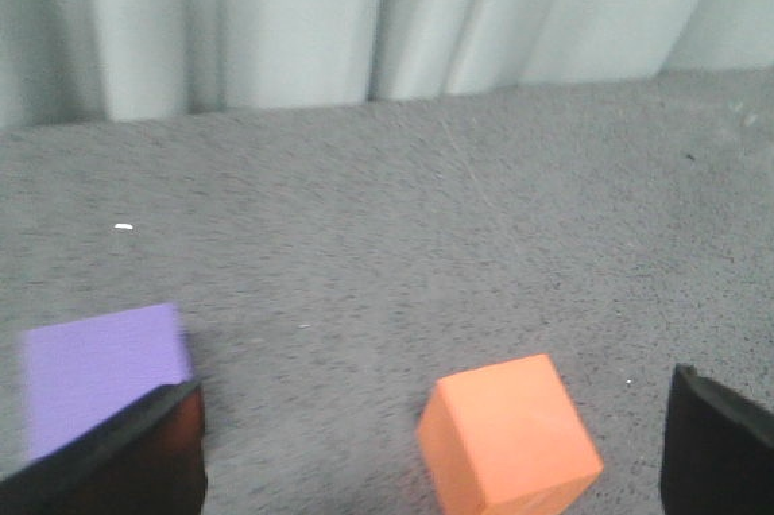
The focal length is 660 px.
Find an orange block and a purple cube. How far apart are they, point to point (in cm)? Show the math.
Orange block: pixel (510, 455), depth ≈ 28.9 cm
Purple cube: pixel (88, 367), depth ≈ 27.7 cm
Offset in the image plane ≈ 18.2 cm
Depth offset = 28.9 - 27.7 = 1.2 cm
Distance = √(offset in the image plane² + depth offset²) = √(18.2² + 1.2²) = 18.2 cm
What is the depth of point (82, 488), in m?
0.07
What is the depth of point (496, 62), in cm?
55.5
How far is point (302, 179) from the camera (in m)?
0.46
